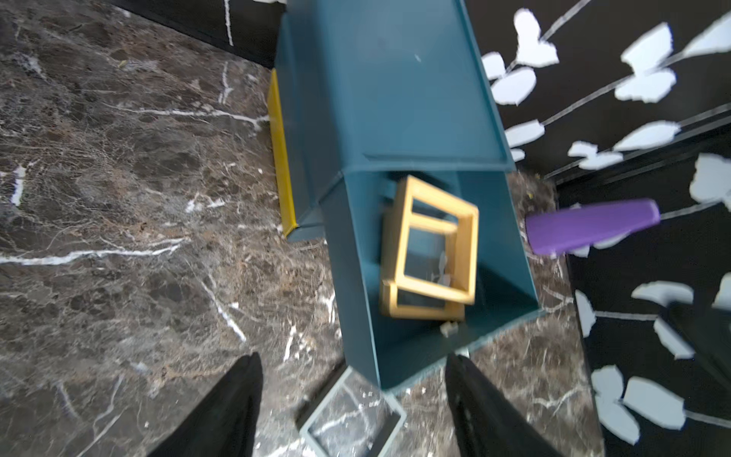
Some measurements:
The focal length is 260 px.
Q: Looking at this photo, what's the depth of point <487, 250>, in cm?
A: 28.4 cm
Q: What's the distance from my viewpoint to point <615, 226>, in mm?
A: 489 mm
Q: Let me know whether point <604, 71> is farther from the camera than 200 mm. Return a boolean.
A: True
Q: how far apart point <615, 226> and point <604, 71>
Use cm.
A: 26.4 cm
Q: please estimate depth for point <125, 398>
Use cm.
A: 25.5 cm
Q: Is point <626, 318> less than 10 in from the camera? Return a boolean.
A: False
